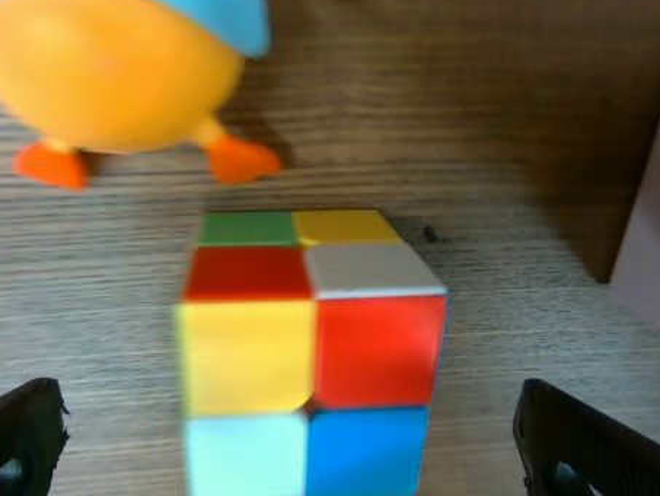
Gripper direction (vertical, image) to get closer to the colour cube near (312, 315): up.
From the camera's view, the hand is located, with respect to the duck toy near (105, 51), on the right.
In this shot, the vertical image direction of the duck toy near (105, 51) with respect to the colour cube near (312, 315) is up.
Horizontal move in the image needed to bring the duck toy near (105, 51) to the colour cube near (312, 315): right.
